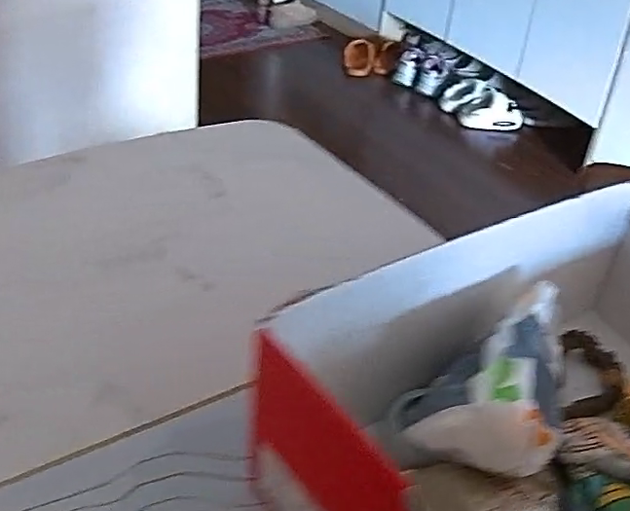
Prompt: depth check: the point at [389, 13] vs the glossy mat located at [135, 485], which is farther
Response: the point at [389, 13]

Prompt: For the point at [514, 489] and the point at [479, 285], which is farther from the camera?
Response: the point at [479, 285]

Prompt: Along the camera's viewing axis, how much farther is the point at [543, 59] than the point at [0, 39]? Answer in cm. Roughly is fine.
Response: 101 centimeters

